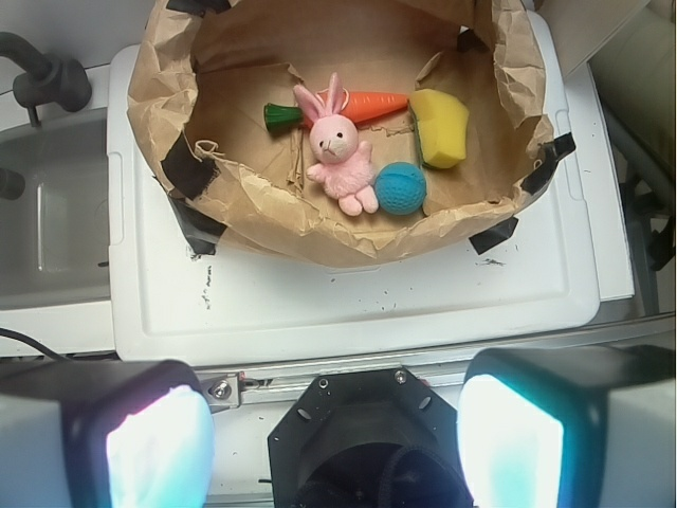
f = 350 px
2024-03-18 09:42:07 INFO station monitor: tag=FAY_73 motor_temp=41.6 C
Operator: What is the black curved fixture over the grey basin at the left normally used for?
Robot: Running water into the sink
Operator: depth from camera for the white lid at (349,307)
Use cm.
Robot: 28.3 cm
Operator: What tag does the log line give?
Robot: The log line gives the tag FAY_73.
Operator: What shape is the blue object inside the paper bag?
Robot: The blue object is round, like a ball.
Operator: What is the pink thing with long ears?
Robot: A plush toy rabbit
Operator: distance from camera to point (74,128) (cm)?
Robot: 31.7 cm
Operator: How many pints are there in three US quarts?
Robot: There are six US pints in three US quarts.
